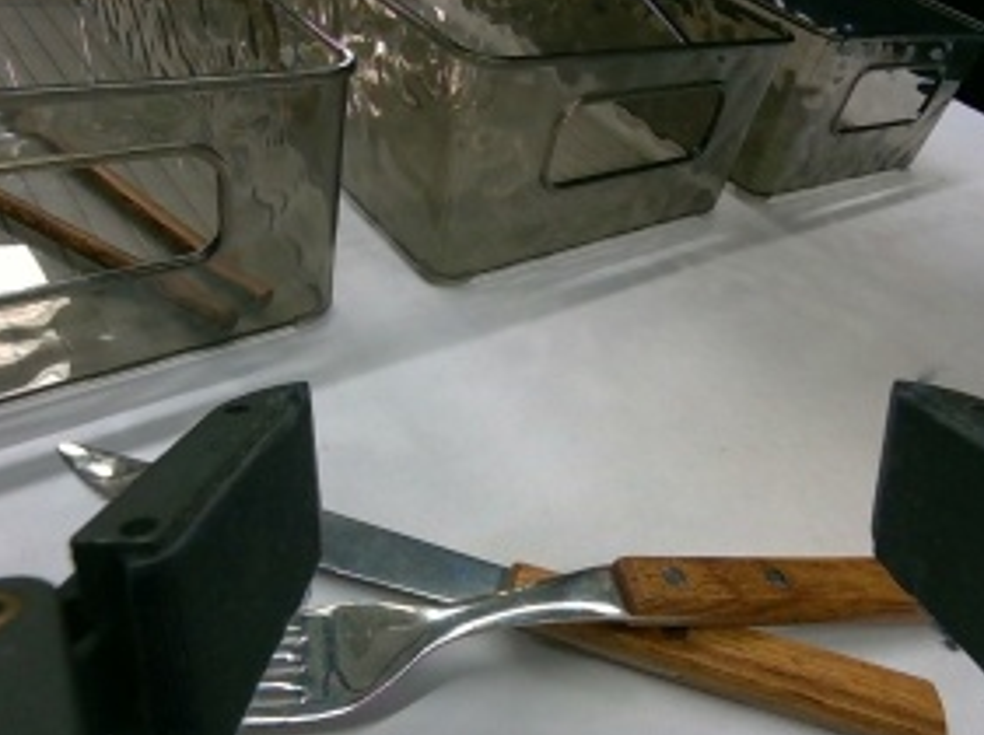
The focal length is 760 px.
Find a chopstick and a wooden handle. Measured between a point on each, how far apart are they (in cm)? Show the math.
Chopstick: at (155, 215), depth ≈ 23.1 cm
Wooden handle: at (754, 666), depth ≈ 15.8 cm
Difference across the image ≈ 19.6 cm
Depth difference = 23.1 − 15.8 = 7.3 cm
Distance = √(difference across the image² + depth difference²) = √(19.6² + 7.3²) = 20.9 cm
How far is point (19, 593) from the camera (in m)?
0.062
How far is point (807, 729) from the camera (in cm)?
16.0
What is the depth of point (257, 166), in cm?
17.7
